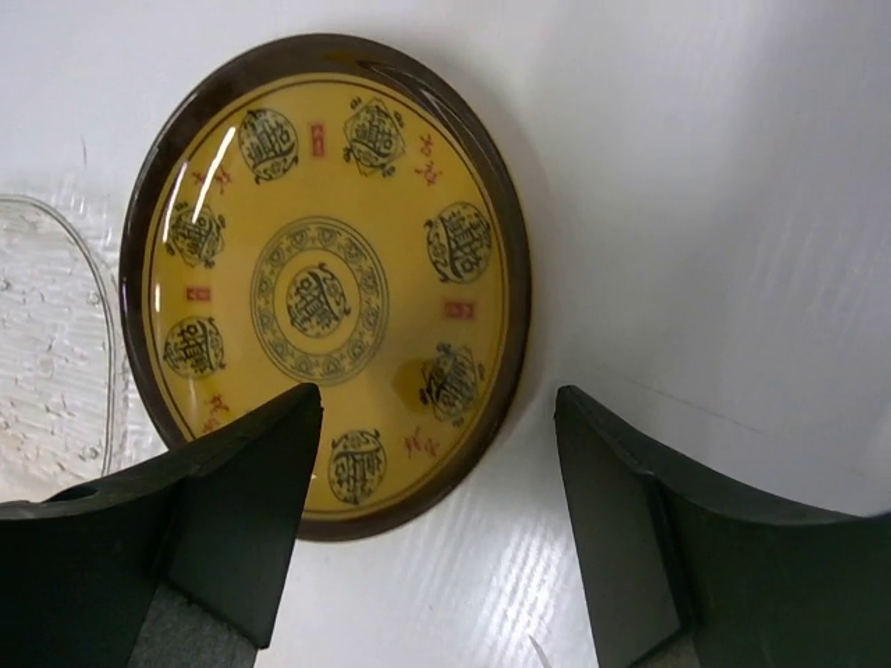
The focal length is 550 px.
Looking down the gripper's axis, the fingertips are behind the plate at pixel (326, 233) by 0.056 m.
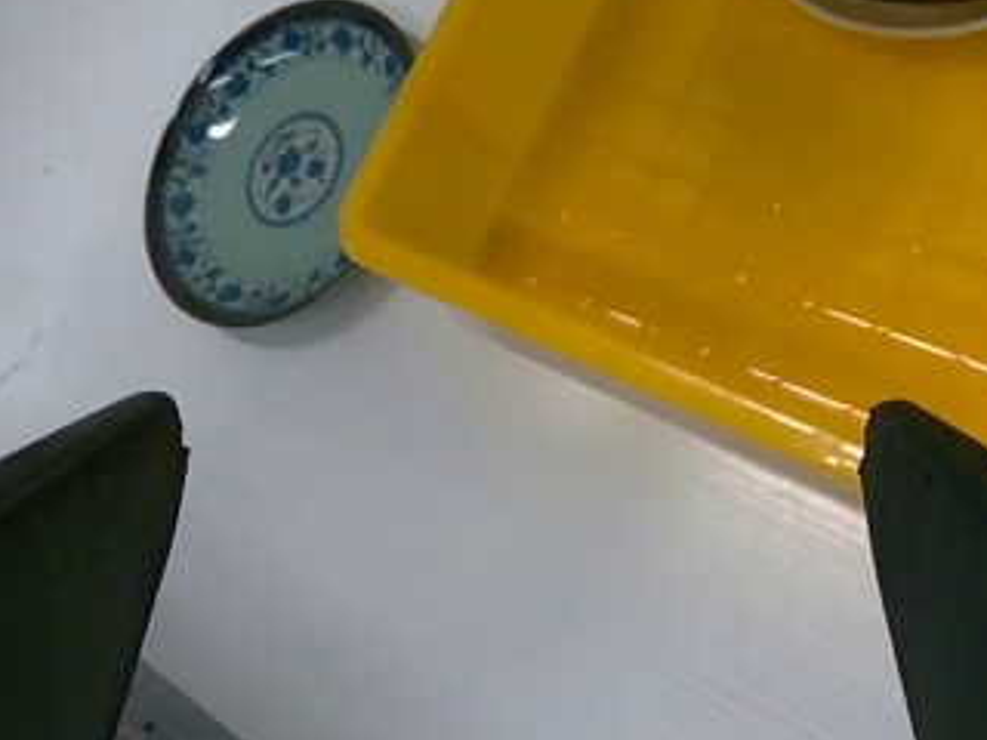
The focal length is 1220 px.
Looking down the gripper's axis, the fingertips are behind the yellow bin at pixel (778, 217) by 0.194 m.
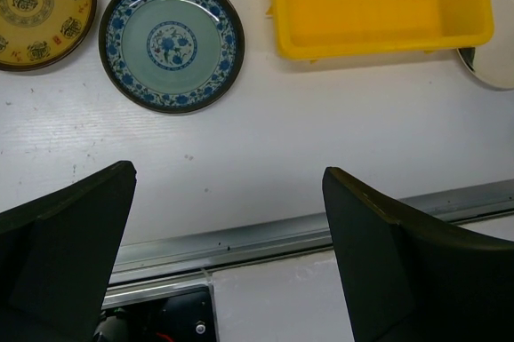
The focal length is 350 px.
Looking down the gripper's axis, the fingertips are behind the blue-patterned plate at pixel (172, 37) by 0.237 m.
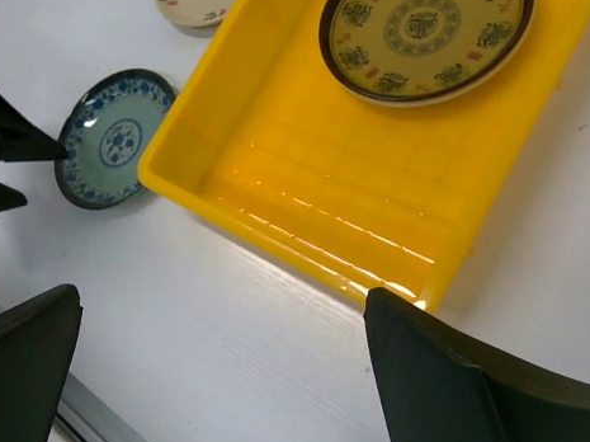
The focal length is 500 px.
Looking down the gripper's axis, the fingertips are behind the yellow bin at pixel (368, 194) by 0.178 m.
